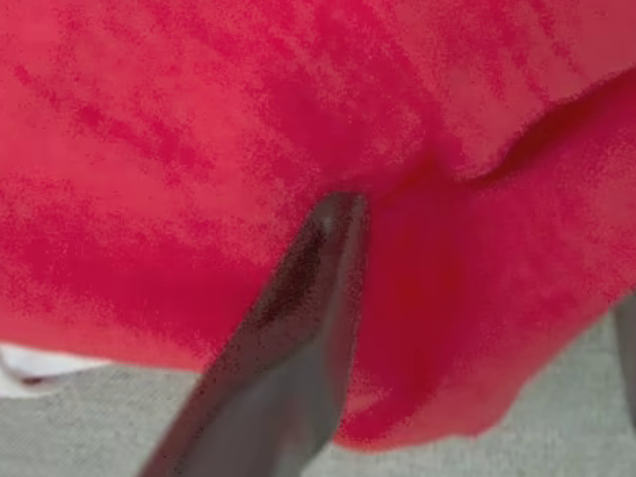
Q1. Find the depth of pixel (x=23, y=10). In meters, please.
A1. That's 0.116 meters.

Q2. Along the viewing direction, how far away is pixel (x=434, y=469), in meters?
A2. Estimated at 0.145 meters.

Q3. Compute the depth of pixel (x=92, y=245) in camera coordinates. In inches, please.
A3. About 4.7 inches from the camera.

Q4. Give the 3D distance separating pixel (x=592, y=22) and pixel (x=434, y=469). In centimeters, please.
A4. Looks like 8.7 centimeters.

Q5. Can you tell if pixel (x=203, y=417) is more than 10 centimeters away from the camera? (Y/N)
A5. N.

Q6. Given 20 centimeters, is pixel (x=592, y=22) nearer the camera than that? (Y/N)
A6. Y.

